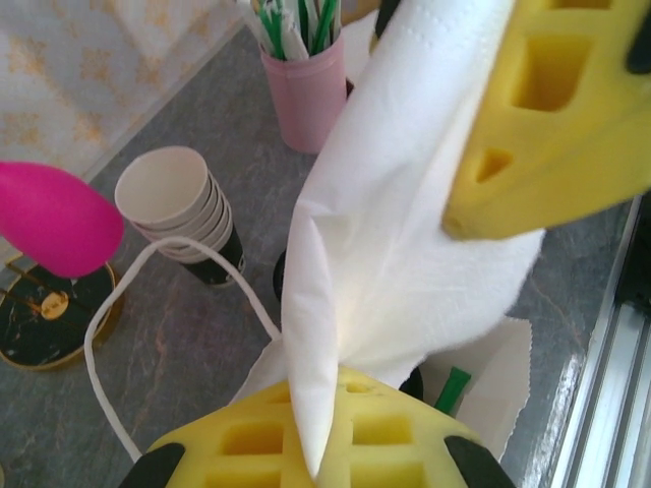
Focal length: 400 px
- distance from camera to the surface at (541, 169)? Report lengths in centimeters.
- ~6.2 cm
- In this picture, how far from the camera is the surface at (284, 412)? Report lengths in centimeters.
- ~7.2 cm
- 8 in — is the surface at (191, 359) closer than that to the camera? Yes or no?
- No
